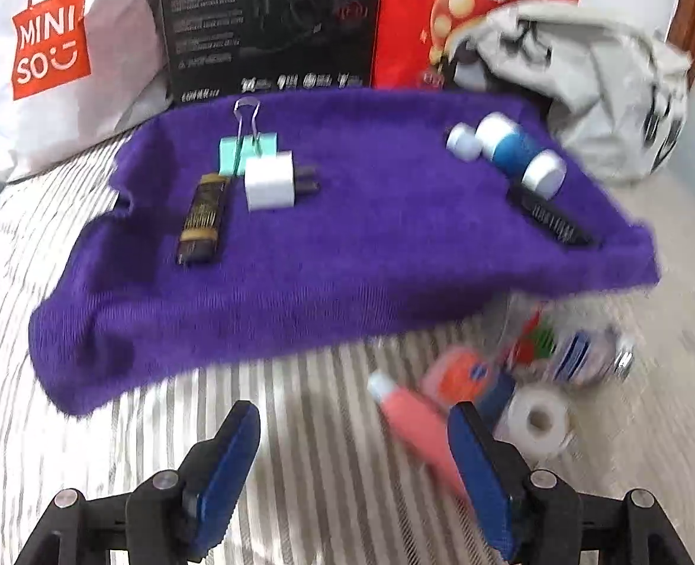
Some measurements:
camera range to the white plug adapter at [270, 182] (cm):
20.5
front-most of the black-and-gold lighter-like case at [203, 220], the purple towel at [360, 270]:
purple towel
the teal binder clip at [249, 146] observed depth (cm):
23.9
